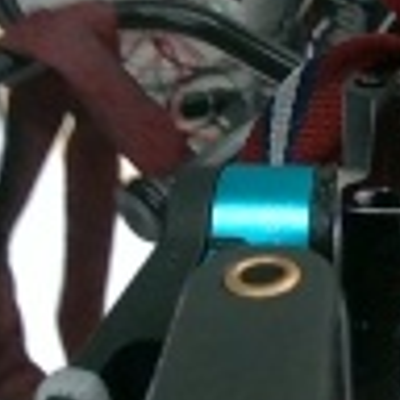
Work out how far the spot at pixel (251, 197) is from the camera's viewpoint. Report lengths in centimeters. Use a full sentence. The distance from the camera to the spot at pixel (251, 197) is 8.5 cm.
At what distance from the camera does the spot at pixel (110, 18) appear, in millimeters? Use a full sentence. The spot at pixel (110, 18) appears at a camera distance of 193 mm.
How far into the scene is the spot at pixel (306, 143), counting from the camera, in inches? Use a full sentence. Looking through the camera, the spot at pixel (306, 143) is about 4.5 in away.
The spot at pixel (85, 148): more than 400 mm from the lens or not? No.
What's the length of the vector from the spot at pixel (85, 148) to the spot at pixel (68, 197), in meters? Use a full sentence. The spot at pixel (68, 197) lies at a distance from the spot at pixel (85, 148) of about 0.015 m.
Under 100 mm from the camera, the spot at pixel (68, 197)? No.
